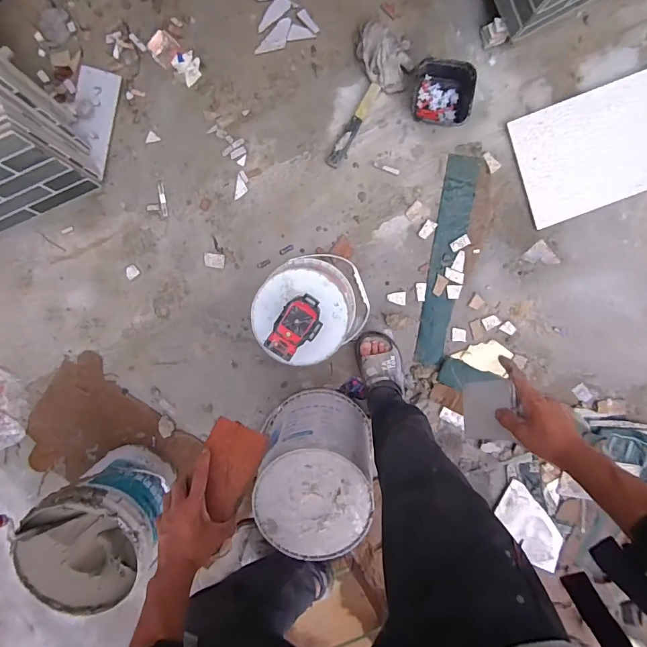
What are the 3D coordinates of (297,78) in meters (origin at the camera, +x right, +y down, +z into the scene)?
(-0.070, -0.667, 1.127)

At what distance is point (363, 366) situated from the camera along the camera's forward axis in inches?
46.23

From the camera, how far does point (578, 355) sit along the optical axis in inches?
48.22

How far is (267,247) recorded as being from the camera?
46.93 inches

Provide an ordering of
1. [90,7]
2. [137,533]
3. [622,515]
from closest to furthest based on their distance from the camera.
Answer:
[622,515] < [137,533] < [90,7]

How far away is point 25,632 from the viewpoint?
56.65 inches

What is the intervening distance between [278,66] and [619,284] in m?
1.14

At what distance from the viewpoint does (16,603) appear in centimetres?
145.4

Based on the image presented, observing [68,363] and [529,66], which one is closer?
[529,66]

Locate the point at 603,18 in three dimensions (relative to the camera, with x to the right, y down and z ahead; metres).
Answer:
(0.720, -0.785, 1.067)

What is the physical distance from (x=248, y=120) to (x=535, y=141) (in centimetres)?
79.0

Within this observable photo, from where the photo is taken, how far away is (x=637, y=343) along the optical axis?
47.44 inches

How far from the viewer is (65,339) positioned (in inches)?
50.14

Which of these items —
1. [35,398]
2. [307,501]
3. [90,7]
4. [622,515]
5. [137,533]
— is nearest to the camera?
[622,515]

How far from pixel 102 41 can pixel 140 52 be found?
0.11m

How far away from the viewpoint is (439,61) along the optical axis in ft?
3.45

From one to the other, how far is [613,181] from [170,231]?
1.23 m

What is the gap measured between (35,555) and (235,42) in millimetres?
1374

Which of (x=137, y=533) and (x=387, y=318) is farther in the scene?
(x=387, y=318)

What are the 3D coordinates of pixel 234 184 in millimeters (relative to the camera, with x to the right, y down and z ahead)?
(-249, -388, 1161)

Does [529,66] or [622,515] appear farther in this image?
[529,66]

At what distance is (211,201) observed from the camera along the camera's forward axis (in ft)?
3.85

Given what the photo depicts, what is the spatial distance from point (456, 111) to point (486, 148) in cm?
13.5
